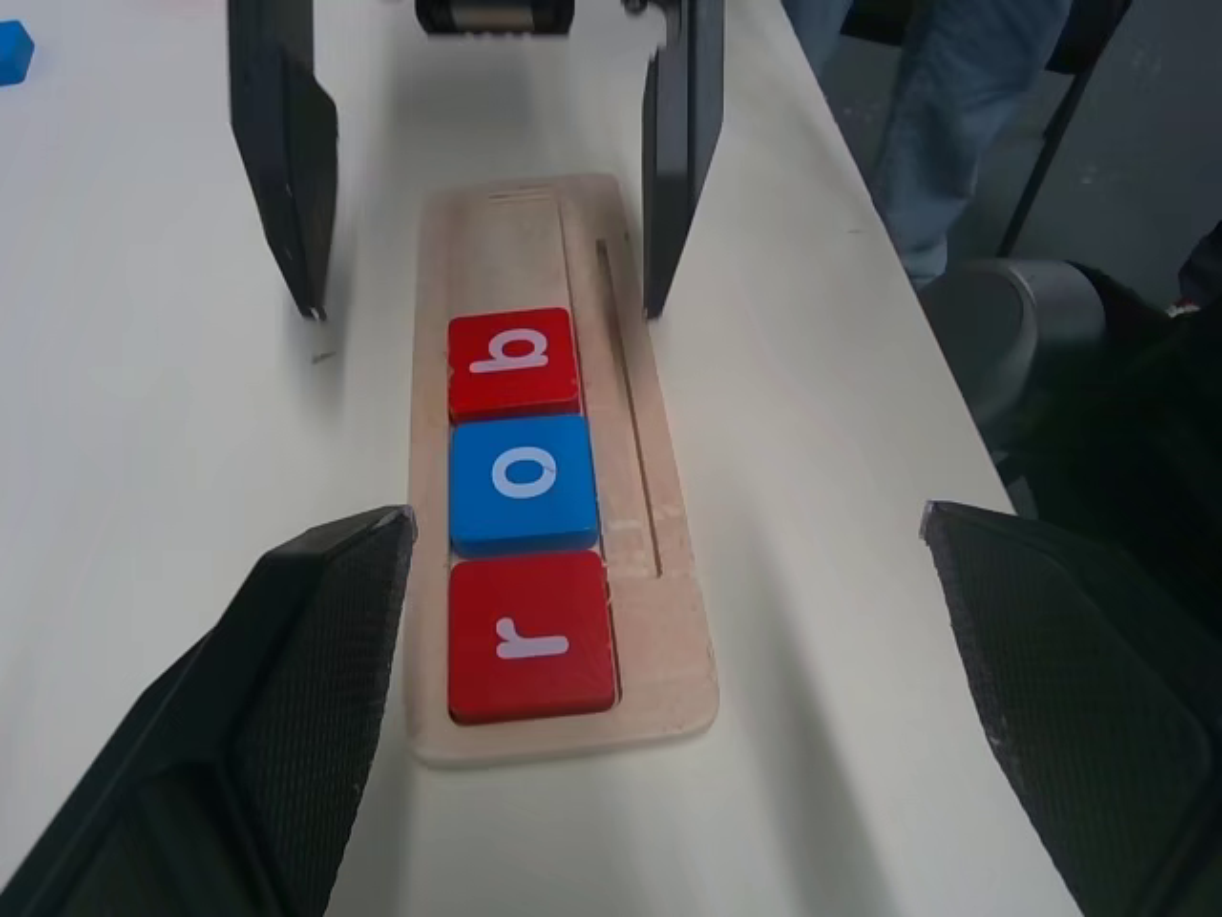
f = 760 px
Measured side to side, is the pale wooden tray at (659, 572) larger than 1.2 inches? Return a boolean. true
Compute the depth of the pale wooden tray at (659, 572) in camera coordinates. Close to 5.8 inches.
